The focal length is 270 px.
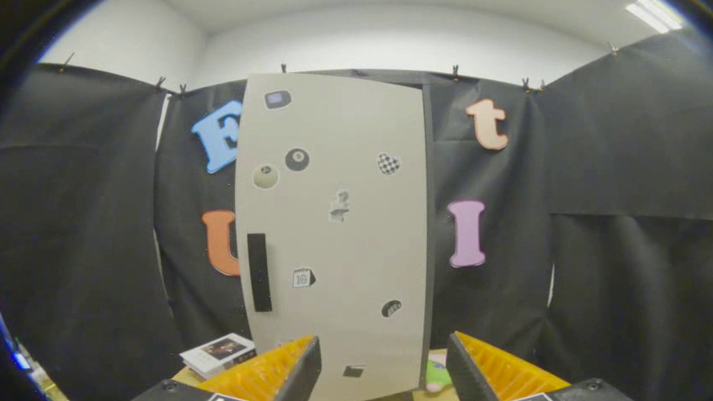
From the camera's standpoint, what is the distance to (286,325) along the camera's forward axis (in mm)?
418

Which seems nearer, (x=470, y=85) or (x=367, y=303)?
(x=367, y=303)

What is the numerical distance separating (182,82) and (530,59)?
205.2cm

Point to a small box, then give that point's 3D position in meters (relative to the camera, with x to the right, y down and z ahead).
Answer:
(217,354), at (-0.482, 0.560, 0.669)

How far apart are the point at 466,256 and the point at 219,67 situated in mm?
1691

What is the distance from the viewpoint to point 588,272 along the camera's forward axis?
2.418 feet

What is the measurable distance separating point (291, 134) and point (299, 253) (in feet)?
0.77

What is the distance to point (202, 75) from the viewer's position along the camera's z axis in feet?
3.89

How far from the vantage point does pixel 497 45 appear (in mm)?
1198

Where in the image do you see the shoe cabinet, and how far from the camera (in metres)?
(336, 237), 0.465 metres

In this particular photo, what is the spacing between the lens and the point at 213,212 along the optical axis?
3.346 ft

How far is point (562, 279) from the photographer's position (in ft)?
2.95

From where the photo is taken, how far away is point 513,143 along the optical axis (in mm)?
1105

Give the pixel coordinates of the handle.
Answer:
(260, 271)

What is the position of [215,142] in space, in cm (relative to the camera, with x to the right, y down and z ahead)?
(-63.6, -31.8, 108.0)

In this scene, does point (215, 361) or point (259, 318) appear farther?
point (215, 361)

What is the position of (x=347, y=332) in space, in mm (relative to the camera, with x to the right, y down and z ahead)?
(-21, 283, 453)

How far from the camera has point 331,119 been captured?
0.47 m

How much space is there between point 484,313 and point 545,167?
86.4 cm

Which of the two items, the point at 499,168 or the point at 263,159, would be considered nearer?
the point at 263,159
